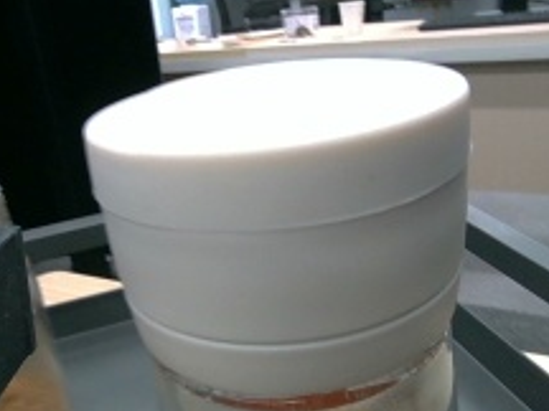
Prompt: Tell me whether the surface at 524,11 is closer to the camera than the surface at 34,156. Write 1 for yes and 0 for no.
Response: 0

Prompt: quick check: the surface at 522,117 or the surface at 476,3 closer to cam?
Response: the surface at 522,117

Prompt: Need depth of the surface at 34,206 from the camera.
Response: approx. 154 cm

Prompt: Quick one: depth of the surface at 31,178?
Response: approx. 152 cm

Prompt: What distance separates the surface at 486,90 from the camera?
Response: approx. 154 cm

Prompt: Work out how far the surface at 34,206 is from the surface at 486,90.
Response: approx. 130 cm

Prompt: Please determine how far apart the surface at 34,156 and the surface at 524,11 are.
Response: approx. 162 cm

